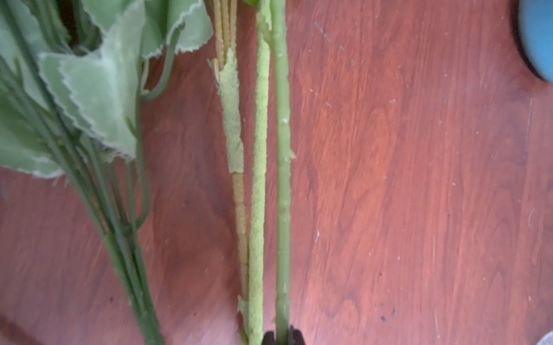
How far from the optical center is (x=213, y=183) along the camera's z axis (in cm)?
12.7

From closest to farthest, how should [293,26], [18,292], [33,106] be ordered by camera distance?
[33,106], [18,292], [293,26]

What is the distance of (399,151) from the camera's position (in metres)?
0.170

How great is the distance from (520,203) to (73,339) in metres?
0.309

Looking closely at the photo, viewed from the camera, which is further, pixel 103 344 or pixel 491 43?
pixel 491 43

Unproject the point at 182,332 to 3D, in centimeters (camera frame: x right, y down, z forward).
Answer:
(-4.2, 6.8, 11.5)

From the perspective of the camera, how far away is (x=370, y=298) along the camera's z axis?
0.499ft

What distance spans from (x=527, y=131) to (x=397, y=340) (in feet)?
0.676

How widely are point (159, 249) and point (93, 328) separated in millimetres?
37

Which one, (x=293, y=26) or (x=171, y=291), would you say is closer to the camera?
(x=171, y=291)

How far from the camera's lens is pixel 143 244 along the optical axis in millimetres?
114

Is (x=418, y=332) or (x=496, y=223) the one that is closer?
(x=418, y=332)

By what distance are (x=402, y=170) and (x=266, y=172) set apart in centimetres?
9.5

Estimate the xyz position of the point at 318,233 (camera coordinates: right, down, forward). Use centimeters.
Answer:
(2.3, 3.3, 14.4)

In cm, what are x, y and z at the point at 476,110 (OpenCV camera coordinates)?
(15.5, -4.4, 20.2)

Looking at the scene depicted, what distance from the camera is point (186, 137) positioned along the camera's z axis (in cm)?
12.5

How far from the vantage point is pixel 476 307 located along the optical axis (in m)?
0.184

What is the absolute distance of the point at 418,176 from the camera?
6.87 inches

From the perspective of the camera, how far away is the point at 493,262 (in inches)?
7.66

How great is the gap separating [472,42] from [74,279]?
11.30 inches

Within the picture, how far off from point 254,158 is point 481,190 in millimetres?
183

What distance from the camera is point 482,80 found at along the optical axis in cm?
20.7

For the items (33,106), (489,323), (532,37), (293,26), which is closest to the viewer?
(33,106)
